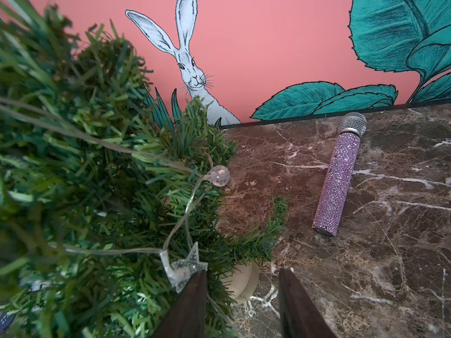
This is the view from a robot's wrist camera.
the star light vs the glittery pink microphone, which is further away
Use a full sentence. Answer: Comparing the glittery pink microphone and the star light, the more distant object is the glittery pink microphone.
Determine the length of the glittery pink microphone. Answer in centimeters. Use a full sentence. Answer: The real-world length of the glittery pink microphone comes to approximately 22.8 centimeters.
